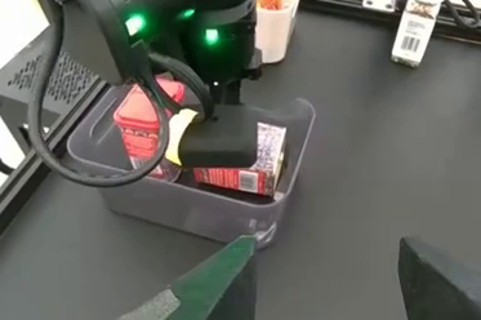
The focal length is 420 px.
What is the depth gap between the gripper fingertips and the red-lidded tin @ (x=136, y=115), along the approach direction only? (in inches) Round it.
11 inches
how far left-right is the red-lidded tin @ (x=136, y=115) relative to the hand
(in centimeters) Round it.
15 centimeters left
